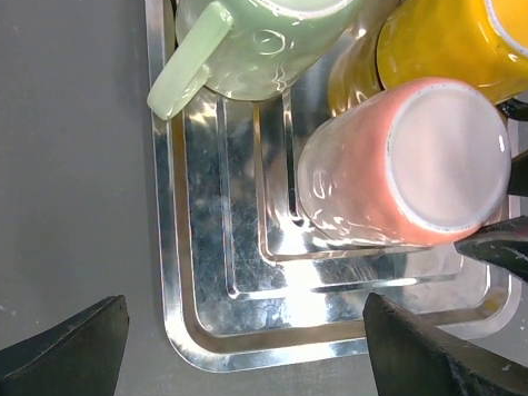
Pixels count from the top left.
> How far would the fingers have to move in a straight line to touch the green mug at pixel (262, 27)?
About 122 millimeters
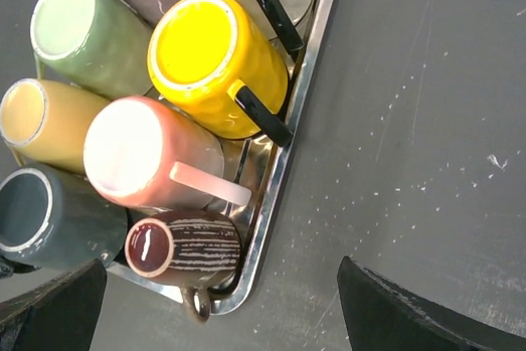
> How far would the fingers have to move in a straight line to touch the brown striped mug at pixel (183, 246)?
About 129 millimeters
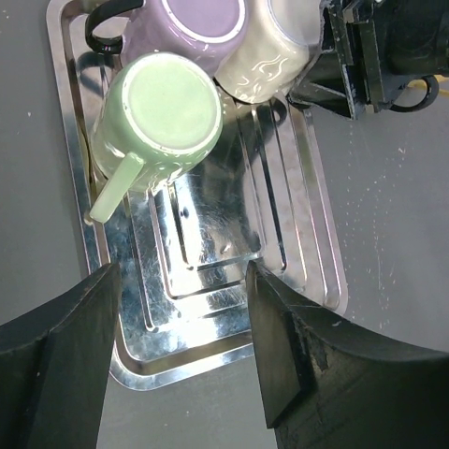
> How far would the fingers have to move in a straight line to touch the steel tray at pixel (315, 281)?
About 276 millimeters
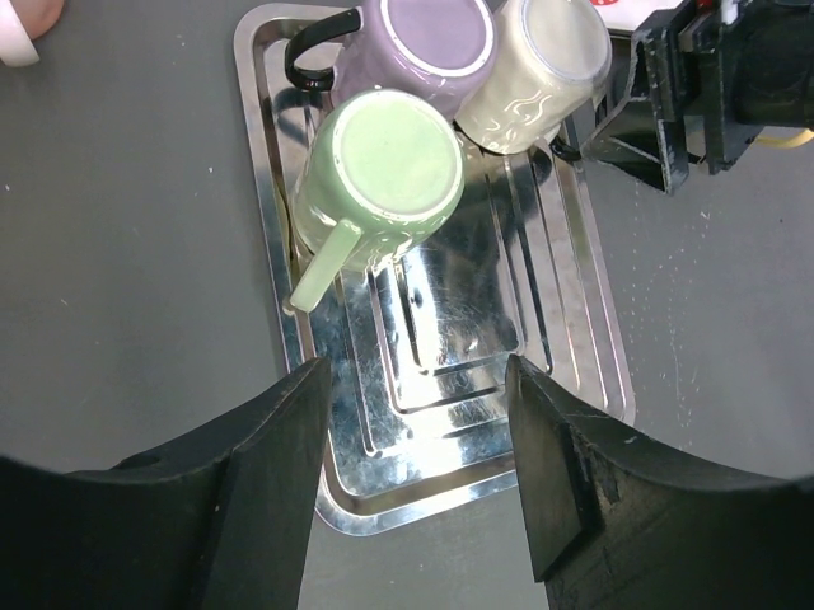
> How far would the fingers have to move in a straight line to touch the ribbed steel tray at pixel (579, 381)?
About 272 millimeters
